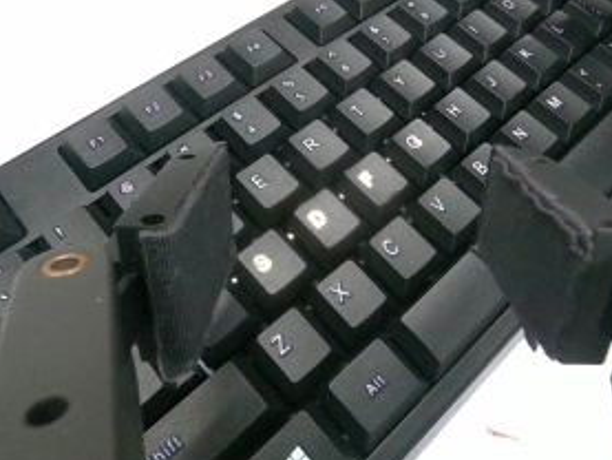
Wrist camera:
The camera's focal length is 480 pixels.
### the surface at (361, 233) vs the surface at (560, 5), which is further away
surface at (560, 5)

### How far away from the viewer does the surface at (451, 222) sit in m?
0.128

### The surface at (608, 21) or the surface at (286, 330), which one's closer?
surface at (286, 330)

